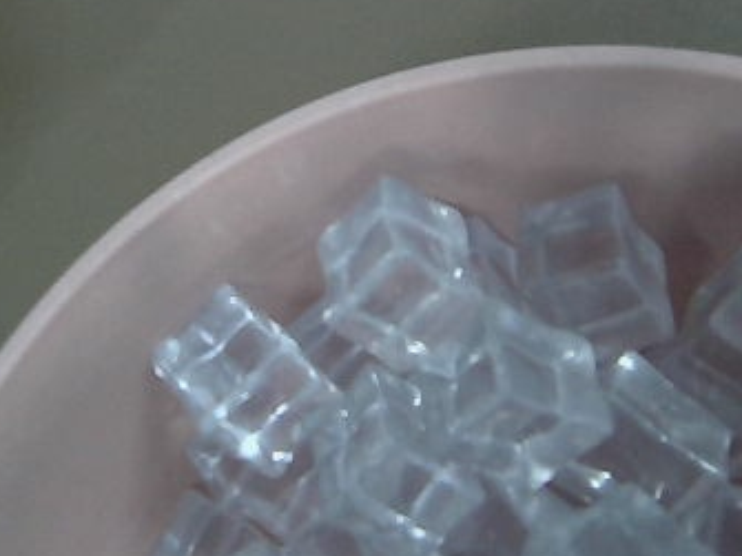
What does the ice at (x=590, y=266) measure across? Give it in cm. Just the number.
2.4
